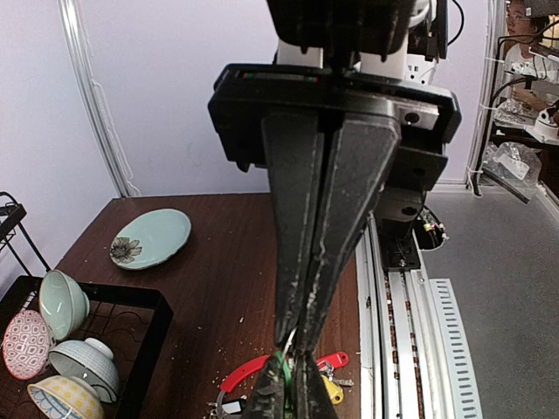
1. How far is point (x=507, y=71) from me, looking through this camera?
The camera is 0.476 metres from point (x=507, y=71).
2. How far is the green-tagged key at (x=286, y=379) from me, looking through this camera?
The camera is 0.076 metres from the green-tagged key at (x=286, y=379).
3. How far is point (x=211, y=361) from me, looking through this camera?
The camera is 0.381 metres from point (x=211, y=361).
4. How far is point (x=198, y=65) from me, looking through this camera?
The camera is 0.604 metres from point (x=198, y=65).
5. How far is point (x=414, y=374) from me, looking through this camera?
The camera is 0.334 metres from point (x=414, y=374).
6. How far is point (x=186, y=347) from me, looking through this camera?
The camera is 0.401 metres from point (x=186, y=347).
